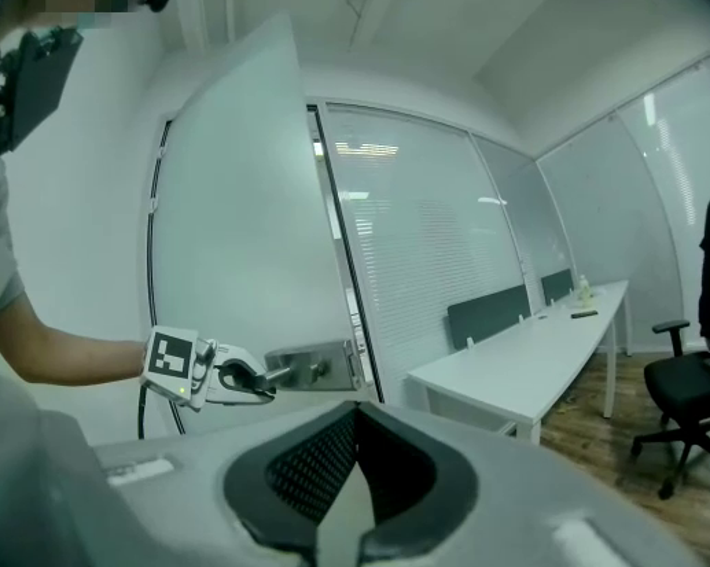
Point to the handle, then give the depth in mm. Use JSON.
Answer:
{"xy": [309, 369], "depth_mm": 298}

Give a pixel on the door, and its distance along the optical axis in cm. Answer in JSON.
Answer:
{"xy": [249, 221], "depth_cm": 81.5}

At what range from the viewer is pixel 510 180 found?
143.2 cm

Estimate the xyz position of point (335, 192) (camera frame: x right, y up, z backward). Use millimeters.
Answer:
(-92, 432, -947)

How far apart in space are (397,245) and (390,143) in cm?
67.0

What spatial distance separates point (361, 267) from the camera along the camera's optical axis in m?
0.907

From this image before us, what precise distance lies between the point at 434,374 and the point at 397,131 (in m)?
1.407

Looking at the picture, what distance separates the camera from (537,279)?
1291 millimetres

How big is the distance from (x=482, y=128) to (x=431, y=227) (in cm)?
141.5

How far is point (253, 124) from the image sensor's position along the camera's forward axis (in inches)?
35.13

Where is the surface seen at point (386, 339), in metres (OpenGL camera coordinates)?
(0.140, -0.250, -0.891)

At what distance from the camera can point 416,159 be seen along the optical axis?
1.146 meters

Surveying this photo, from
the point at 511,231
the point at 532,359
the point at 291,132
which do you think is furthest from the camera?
the point at 511,231

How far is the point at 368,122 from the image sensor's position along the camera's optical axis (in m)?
1.106

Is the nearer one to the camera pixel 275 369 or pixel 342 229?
pixel 275 369

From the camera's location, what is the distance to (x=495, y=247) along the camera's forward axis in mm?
1201

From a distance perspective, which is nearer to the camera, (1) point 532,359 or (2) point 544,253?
(1) point 532,359

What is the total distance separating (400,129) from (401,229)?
749mm

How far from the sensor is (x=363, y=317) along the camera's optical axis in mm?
880
